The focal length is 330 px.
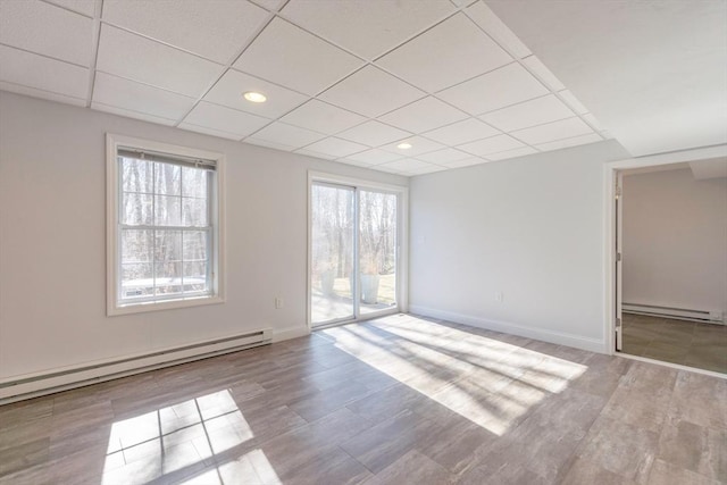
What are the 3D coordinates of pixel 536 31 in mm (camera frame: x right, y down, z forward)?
(774, -944, 1479)

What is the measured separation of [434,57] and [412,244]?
4002 mm

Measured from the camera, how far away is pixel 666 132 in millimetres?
2814

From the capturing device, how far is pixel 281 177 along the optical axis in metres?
4.27

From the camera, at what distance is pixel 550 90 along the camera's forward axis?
2.52 m

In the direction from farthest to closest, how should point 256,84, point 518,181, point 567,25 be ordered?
point 518,181, point 256,84, point 567,25

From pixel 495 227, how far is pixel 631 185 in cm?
348

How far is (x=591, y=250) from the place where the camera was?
3.89 m

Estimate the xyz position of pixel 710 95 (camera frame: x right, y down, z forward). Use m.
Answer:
(2.20, -0.93, 2.10)

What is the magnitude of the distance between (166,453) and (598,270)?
14.5 ft

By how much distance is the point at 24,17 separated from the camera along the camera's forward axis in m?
1.73

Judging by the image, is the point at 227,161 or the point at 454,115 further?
the point at 227,161

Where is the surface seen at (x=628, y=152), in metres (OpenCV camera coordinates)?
(2.85, -0.97, 3.56)

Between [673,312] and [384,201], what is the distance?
17.3ft

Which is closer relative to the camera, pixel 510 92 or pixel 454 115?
pixel 510 92

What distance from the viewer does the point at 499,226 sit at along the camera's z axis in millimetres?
4715

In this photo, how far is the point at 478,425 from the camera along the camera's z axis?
2336 millimetres

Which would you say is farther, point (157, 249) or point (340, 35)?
point (157, 249)

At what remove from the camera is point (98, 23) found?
178 cm

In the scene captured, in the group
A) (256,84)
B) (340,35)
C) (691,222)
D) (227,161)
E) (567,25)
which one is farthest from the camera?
(691,222)

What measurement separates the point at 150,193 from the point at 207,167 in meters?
0.64

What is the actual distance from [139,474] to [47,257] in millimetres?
2075

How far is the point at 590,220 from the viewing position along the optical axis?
390 centimetres
